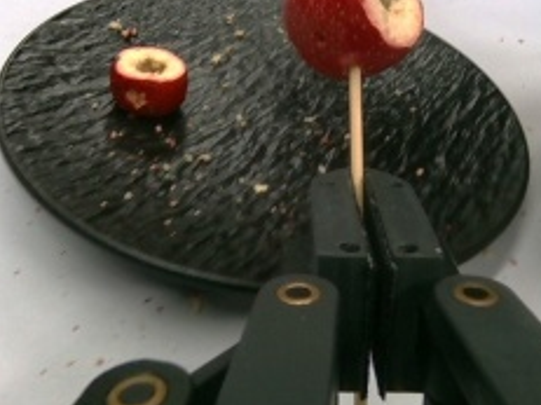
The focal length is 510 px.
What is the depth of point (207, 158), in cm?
18.8
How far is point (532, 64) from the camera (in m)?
0.318
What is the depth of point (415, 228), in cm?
8.6
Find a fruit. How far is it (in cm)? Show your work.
Location: (148, 66)
Edges: (111, 81), (186, 81)
Span in pixels = 186 - 111 = 75 px
Physical span: about 2.7 cm
Depth = focal length * physical span / span in pixels = 510 * 2.7 / 75 = 18.4 cm
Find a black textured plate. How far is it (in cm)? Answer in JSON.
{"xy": [179, 188], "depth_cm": 17.1}
